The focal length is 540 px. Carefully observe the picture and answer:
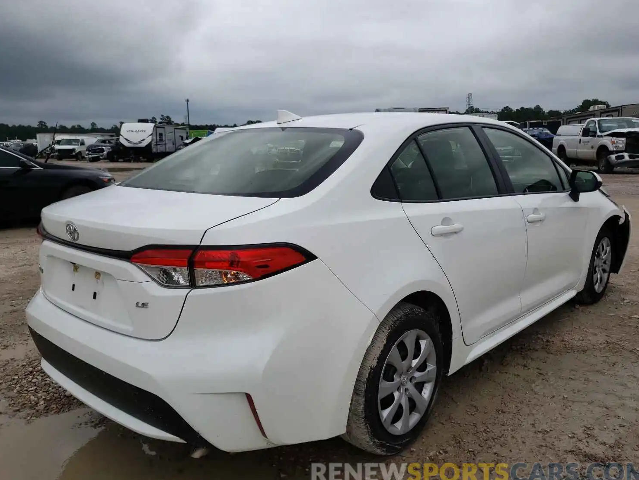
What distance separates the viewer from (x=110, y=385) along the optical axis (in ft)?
6.81

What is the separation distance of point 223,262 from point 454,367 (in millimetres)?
1479

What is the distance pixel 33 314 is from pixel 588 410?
2.84 metres

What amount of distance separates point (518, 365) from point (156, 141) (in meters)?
32.1

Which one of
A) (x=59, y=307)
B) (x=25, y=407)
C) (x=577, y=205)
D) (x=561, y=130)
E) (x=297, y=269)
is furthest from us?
(x=561, y=130)

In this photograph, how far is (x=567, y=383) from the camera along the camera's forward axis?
3.15 m

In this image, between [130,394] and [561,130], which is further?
[561,130]

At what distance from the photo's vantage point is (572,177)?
3.79 metres

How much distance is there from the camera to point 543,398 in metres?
2.99

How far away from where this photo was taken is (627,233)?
4.56 meters

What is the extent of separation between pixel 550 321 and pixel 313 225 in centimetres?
283

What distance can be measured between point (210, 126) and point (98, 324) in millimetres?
54991

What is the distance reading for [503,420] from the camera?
109 inches

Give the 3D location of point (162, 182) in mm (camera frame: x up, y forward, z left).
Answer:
(282, 2663, 776)

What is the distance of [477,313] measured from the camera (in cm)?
283

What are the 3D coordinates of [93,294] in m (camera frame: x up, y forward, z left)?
(-0.22, 2.19, 0.92)

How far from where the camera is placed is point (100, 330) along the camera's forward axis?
7.03 ft

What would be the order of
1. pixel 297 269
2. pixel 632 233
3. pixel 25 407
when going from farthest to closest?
pixel 632 233, pixel 25 407, pixel 297 269

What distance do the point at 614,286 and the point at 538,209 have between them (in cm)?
222

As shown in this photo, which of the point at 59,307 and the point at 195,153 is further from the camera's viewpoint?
the point at 195,153

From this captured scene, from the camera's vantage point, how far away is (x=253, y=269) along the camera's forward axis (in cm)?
188

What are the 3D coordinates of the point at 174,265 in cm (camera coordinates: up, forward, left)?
(-9, 190, 51)

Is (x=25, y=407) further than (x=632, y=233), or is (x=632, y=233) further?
(x=632, y=233)
